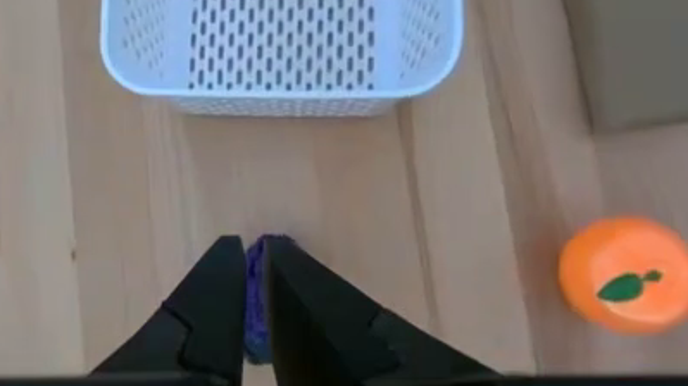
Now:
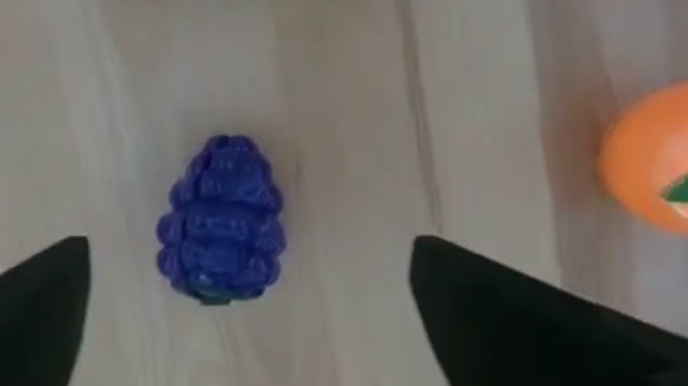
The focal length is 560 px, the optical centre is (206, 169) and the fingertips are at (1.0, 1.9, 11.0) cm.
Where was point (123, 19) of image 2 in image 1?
[204, 145]
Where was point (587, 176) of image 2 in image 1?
[551, 290]
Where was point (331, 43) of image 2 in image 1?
[355, 174]
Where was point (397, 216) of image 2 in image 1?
[404, 308]
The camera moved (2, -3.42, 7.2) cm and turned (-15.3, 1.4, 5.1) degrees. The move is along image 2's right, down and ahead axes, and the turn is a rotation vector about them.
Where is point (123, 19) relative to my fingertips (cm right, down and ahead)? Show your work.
In image 1: (204, 145)
Lens distortion: small
Without the rotation = (204, 145) rotated by (15.3, -1.4, -5.1) degrees = (181, -9)
Shift in x = 181 - 123 = 58 px
Pixels from centre = 181 - 206 = -25 px
Depth = (focal length * move right - pixels from centre * move ahead) / shift = (560 * 2 - (-25) * 7.2) / 58 = (1120 - (-180)) / 58 = 1300 / 58 = 22.4 cm
Right of the camera = (x - centre x) * depth / focal length = (123 - 206) * 22.4 / 560 = -3.3 cm
Down from the camera = (y - centre y) * depth / focal length = (19 - 169) * 22.4 / 560 = -6.0 cm
Offset = (right, down, depth) - fingertips = (-3.3, -6.0, 22.4) - (1.0, 1.9, 11.0) = (-4.3, -7.9, 11.4) cm
Is that point where the fingertips would close? no
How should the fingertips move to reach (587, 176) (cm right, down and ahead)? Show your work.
In image 1: (551, 290)
Lens distortion: small
Without the rotation = (551, 290) rotated by (15.3, -1.4, -5.1) degrees = (530, 109)
Shift in y = 109 - 176 = -67 px
Pixels from centre = 109 - 169 = -60 px
Depth = (focal length * move down - pixels from centre * move ahead) / shift = (560 * (-3.42) - (-60) * 7.2) / (-67) = (-1915.2 - (-432)) / (-67) = -1483.2 / (-67) = 22.1 cm
Right of the camera: about 15.2 cm
Down from the camera: about 0.3 cm
Offset = (right, down, depth) - fingertips = (15.2, 0.3, 22.1) - (1.0, 1.9, 11.0) = (14.2, -1.6, 11.1) cm
Is that point where the fingertips would close? no
